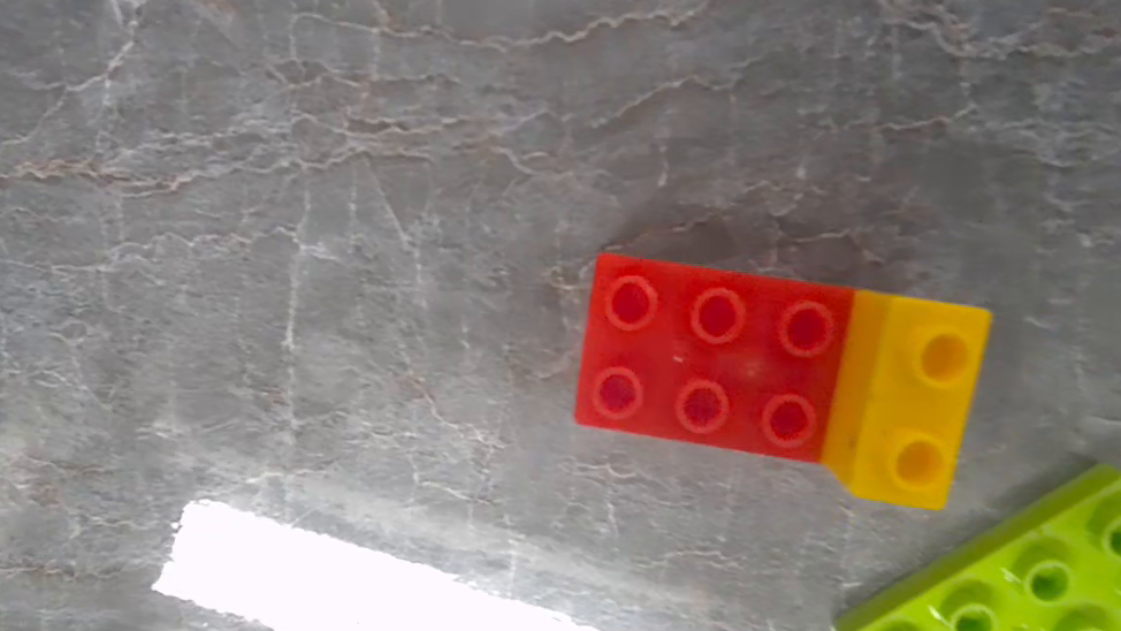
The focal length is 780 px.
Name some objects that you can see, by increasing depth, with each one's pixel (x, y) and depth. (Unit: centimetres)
1. yellow toy brick: [909, 371]; 12.6 cm
2. red toy brick: [741, 362]; 14.8 cm

